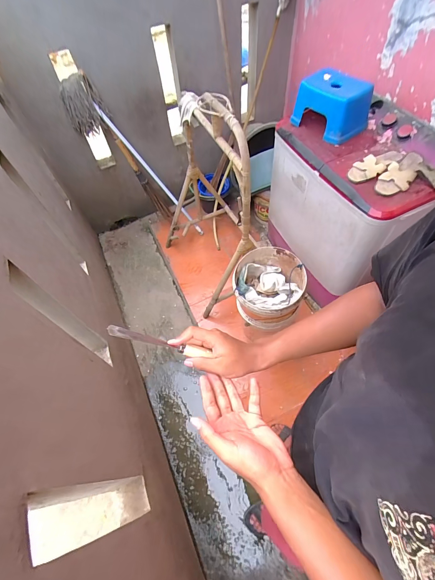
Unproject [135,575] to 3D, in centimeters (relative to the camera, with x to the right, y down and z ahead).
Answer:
(-18.8, 65.9, 66.5)

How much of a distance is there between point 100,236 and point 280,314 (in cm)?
152.6

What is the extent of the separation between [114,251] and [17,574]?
6.211ft

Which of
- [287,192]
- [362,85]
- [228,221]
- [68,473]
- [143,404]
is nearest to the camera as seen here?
[68,473]

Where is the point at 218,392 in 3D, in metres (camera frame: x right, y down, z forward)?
(0.001, 0.159, 0.448)

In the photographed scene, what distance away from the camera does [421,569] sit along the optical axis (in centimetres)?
19.8

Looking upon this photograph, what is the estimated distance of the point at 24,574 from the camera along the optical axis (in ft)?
1.27

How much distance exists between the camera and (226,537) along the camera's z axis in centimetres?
122.6

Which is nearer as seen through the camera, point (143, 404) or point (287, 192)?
point (143, 404)

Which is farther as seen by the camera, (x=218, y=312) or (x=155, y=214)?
(x=155, y=214)

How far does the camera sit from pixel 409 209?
102.7 centimetres

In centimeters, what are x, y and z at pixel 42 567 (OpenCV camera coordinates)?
(-25.7, 40.9, 42.5)

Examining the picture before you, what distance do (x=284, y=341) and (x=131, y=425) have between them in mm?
837

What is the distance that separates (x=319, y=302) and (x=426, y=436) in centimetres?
153.4

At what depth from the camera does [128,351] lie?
160.6cm

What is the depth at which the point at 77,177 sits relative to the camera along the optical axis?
168.8 cm

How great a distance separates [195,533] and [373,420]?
1356mm

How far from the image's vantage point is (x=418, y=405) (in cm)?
22.1

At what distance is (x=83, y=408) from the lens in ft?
2.47

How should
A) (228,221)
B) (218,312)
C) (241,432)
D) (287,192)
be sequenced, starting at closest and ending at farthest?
(241,432), (287,192), (218,312), (228,221)

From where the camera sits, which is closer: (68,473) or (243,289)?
(68,473)

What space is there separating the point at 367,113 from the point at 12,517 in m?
1.66

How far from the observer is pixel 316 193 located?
4.094 feet
